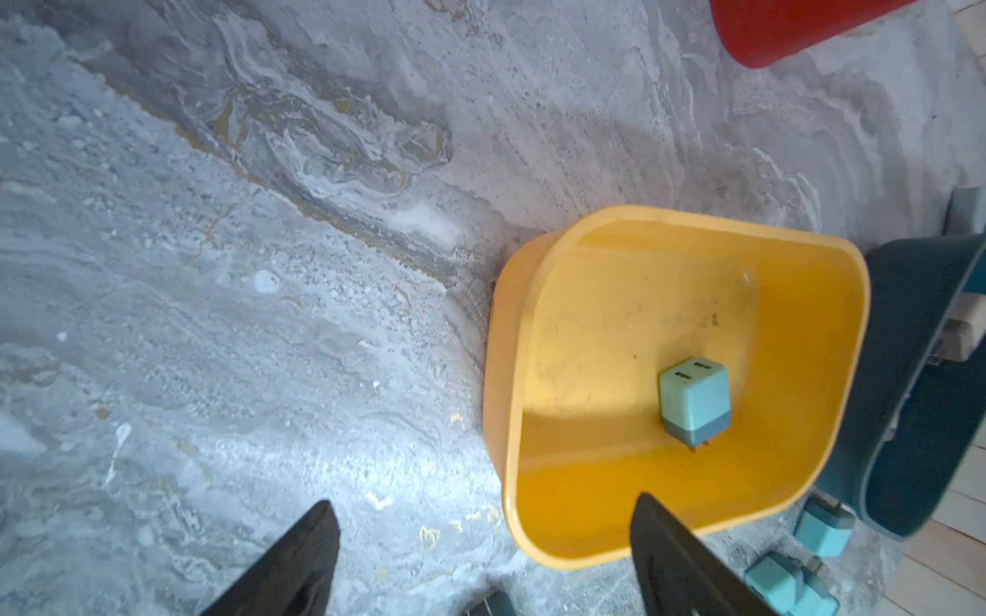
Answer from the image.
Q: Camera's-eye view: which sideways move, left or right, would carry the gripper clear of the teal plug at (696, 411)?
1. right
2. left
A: 2.
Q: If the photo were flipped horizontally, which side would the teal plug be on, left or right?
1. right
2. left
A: 2.
